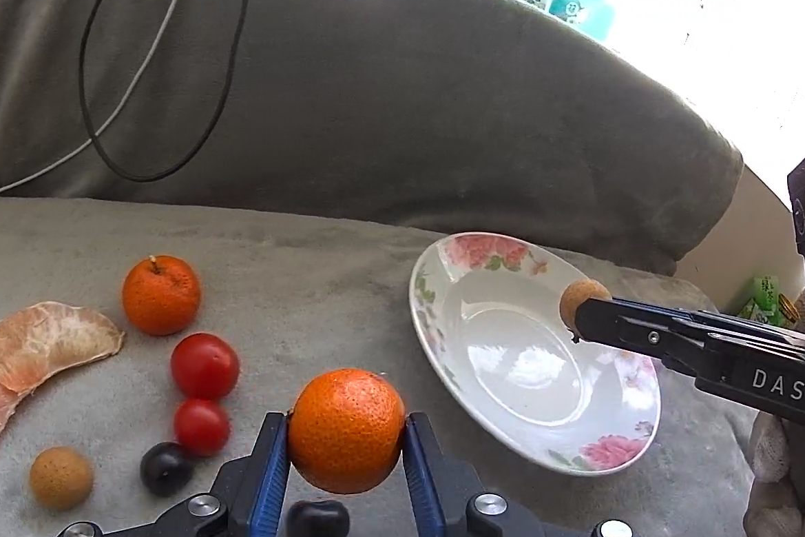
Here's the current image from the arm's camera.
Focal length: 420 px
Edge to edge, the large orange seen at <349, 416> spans 2.9 centimetres.
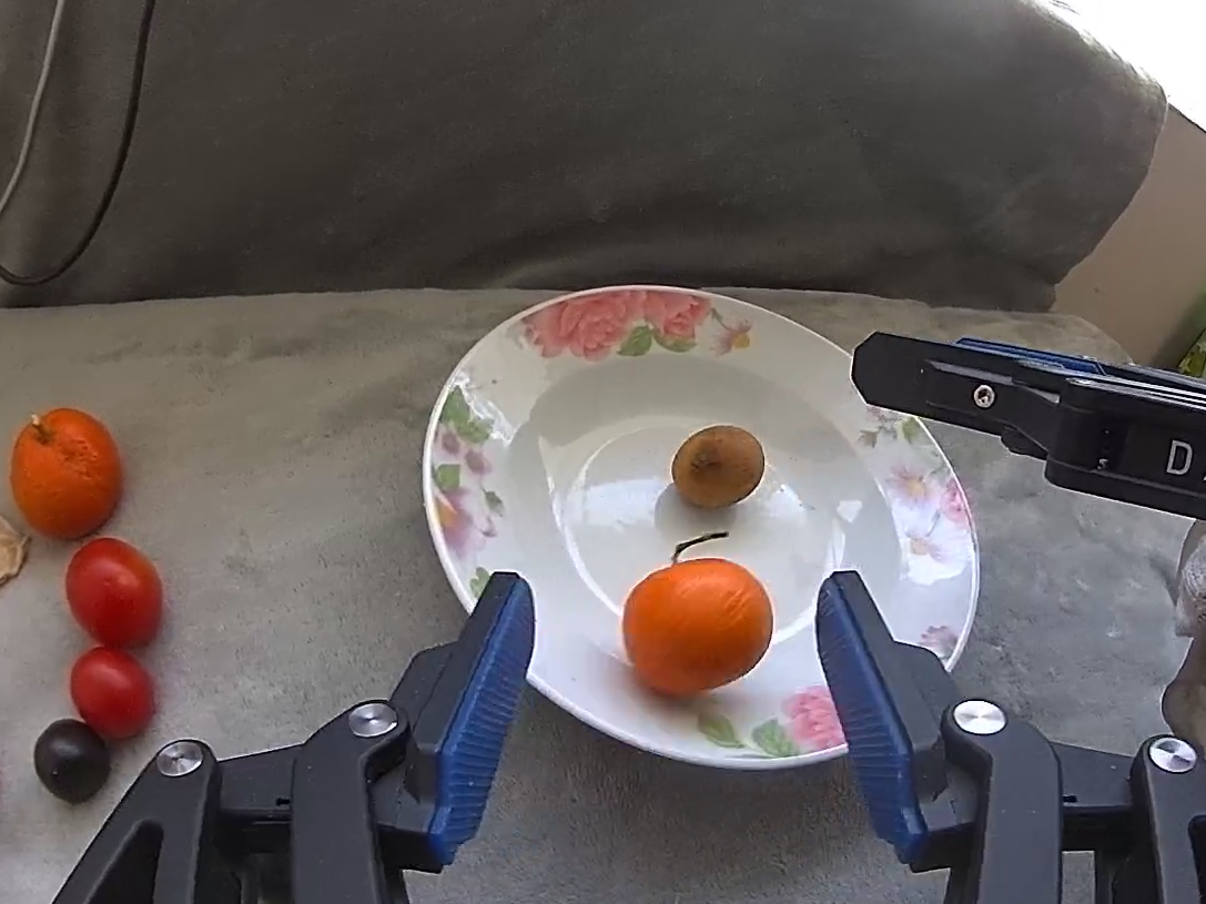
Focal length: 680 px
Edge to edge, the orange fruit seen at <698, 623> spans 3.9 centimetres.
